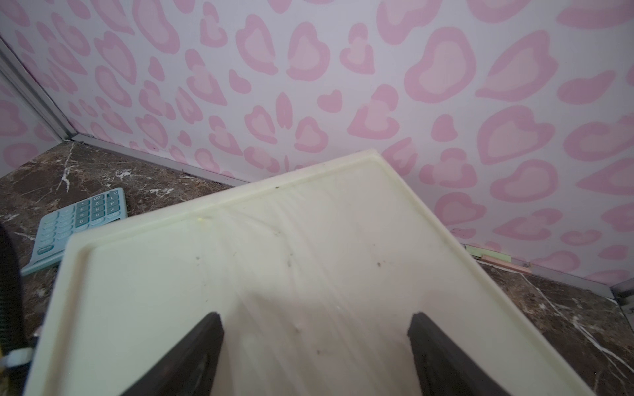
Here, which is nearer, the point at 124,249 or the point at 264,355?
the point at 264,355

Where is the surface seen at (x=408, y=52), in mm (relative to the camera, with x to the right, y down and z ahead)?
(107, -156, 252)

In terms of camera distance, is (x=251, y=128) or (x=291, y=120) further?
(x=251, y=128)

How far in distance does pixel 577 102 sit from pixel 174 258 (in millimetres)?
393

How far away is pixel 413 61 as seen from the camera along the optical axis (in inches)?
10.04

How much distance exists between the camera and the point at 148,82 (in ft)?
1.30

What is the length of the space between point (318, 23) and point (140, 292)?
0.967ft

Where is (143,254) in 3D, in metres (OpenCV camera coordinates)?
(-0.098, 0.030, 0.128)

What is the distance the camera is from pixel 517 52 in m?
0.22

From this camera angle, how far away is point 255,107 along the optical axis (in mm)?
361

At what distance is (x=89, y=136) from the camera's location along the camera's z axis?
0.56 meters

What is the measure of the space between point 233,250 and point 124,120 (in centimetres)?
54.0

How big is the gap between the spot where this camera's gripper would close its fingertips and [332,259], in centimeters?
4.4

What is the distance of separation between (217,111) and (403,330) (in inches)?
15.98

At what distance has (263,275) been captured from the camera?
12.6 centimetres

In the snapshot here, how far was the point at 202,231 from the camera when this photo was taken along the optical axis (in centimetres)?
13.8

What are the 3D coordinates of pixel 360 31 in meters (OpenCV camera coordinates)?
(0.052, -0.180, 0.253)

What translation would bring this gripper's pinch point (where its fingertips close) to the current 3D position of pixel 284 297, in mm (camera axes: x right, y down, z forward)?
(-17, -1, 26)

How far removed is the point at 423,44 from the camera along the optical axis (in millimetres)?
242

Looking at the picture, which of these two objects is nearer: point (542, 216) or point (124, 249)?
point (124, 249)

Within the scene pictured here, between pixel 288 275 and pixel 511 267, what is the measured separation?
442 millimetres

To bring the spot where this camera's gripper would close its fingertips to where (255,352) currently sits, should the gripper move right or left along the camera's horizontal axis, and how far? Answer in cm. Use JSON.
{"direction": "left", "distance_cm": 2.9}

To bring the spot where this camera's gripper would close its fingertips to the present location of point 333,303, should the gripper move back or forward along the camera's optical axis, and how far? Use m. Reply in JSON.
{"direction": "forward", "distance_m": 0.027}

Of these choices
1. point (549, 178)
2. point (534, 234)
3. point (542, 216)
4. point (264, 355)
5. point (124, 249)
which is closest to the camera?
point (264, 355)

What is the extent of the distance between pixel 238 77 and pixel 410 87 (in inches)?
9.66

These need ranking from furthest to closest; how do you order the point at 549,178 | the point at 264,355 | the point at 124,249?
the point at 549,178, the point at 124,249, the point at 264,355

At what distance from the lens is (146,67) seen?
0.38m
